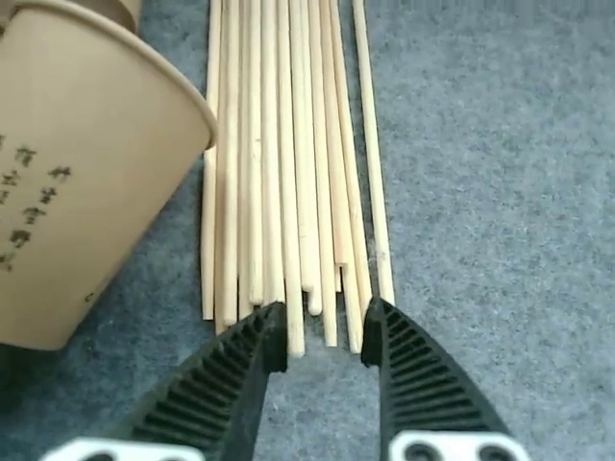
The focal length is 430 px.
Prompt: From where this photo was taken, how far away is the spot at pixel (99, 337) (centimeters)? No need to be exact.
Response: About 16 cm

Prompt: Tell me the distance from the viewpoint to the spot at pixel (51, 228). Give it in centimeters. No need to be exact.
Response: About 12 cm

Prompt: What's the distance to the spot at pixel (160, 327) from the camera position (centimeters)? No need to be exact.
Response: About 17 cm

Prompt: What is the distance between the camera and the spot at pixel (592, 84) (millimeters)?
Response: About 250 mm

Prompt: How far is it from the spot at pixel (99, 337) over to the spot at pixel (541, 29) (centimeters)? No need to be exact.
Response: About 29 cm

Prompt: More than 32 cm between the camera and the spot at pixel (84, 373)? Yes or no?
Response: No

